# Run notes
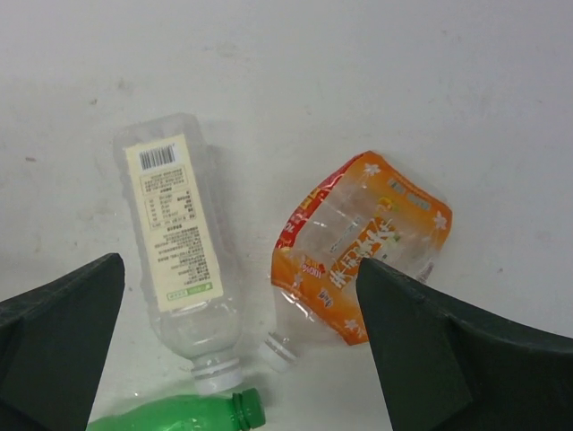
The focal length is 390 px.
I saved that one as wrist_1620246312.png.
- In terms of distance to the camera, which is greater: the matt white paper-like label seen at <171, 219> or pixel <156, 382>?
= pixel <156, 382>
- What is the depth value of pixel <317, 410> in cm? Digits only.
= 35.2
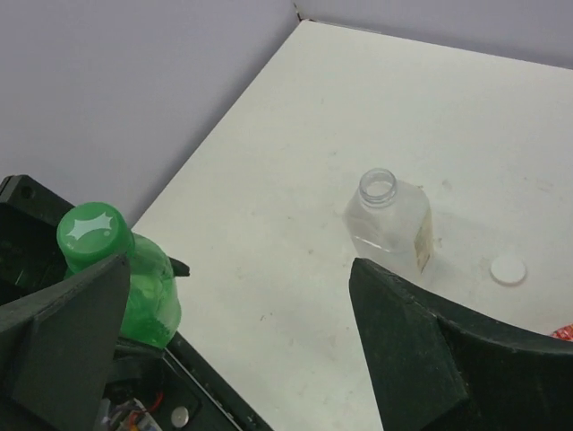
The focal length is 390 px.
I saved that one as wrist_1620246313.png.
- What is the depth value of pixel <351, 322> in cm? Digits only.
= 56.8
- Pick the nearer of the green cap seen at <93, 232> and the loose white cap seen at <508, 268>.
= green cap
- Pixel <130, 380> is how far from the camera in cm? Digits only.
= 50.9
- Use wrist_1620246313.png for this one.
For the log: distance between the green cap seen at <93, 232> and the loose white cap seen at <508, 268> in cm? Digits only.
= 53.0
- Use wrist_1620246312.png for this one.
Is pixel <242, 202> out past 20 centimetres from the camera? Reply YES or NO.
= YES
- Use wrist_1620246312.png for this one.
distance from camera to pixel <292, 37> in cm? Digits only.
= 42.9
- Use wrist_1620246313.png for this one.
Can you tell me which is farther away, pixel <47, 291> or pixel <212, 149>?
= pixel <212, 149>
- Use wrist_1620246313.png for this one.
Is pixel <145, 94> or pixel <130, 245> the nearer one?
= pixel <130, 245>
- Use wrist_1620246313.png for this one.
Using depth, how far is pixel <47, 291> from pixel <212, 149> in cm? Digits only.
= 74.7
